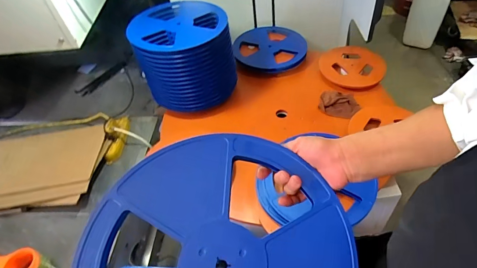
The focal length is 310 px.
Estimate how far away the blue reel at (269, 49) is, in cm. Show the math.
Endpoints: (232, 49), (307, 49)
Actual size ≈ 33.0 cm
Size in the image = 307 - 232 = 75 px
Distance = focal length · actual size / size in the image = 310 · 33.0 / 75 = 136.4 cm
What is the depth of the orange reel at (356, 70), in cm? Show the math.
Endpoints: (318, 67), (386, 67)
Actual size ≈ 28.4 cm
Size in the image = 386 - 318 = 68 px
Distance = focal length · actual size / size in the image = 310 · 28.4 / 68 = 129.5 cm
